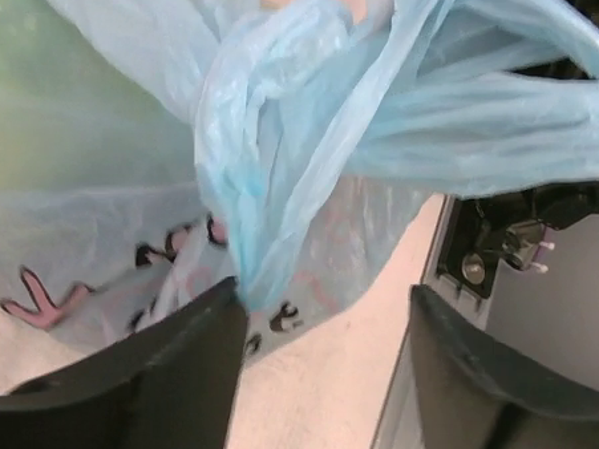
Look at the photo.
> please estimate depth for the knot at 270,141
15.4 cm
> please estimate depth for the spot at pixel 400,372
42.6 cm
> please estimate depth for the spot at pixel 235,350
14.1 cm
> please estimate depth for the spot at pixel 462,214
48.3 cm
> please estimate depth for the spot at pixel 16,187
30.4 cm
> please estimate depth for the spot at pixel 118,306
31.8 cm
